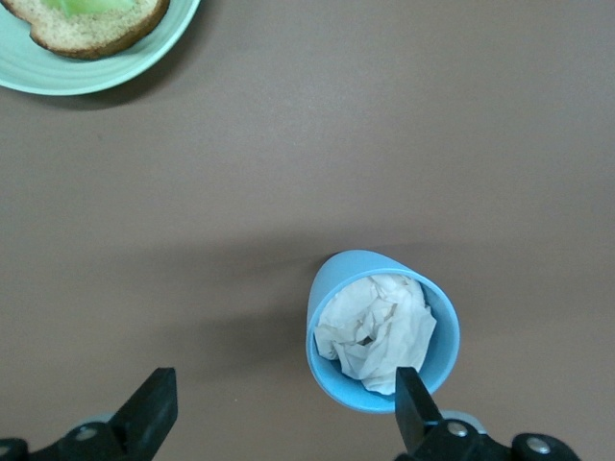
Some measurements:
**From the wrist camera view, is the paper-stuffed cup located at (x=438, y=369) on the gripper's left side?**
Nope.

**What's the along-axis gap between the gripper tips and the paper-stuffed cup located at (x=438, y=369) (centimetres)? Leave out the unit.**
3.3

